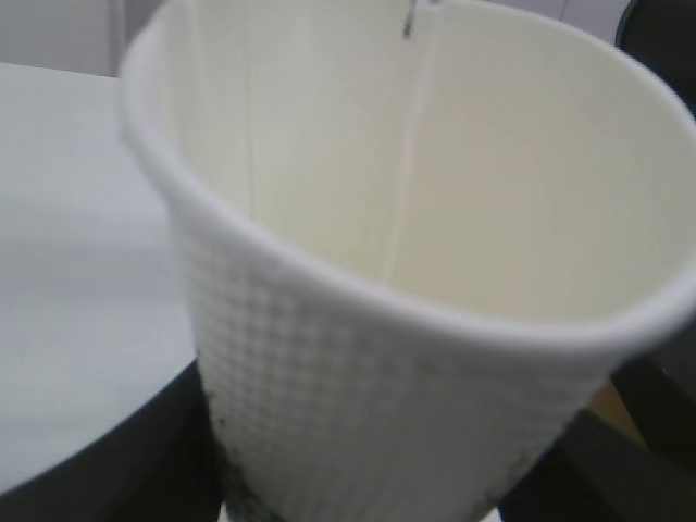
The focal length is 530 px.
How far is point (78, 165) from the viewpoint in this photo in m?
0.353

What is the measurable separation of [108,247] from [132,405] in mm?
108

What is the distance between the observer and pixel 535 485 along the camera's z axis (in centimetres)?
7.5

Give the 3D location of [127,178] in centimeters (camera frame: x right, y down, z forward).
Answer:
(-14.5, -4.2, 35.4)

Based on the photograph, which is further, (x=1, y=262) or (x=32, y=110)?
(x=32, y=110)

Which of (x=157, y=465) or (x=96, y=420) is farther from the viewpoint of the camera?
(x=96, y=420)

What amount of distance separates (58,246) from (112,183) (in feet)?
0.233

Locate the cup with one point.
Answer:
(402,326)

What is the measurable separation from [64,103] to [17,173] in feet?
0.351

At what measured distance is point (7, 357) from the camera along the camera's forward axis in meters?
0.224

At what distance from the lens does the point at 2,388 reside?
21.1cm

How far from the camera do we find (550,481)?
7.1 cm

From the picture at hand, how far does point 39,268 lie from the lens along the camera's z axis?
0.889 ft

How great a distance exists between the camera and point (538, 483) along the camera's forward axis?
74mm

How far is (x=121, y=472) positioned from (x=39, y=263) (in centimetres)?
24.6

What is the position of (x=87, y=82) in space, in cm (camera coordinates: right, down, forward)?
(-21.9, -13.6, 45.5)

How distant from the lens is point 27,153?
34.9cm

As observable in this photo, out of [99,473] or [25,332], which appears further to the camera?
[25,332]
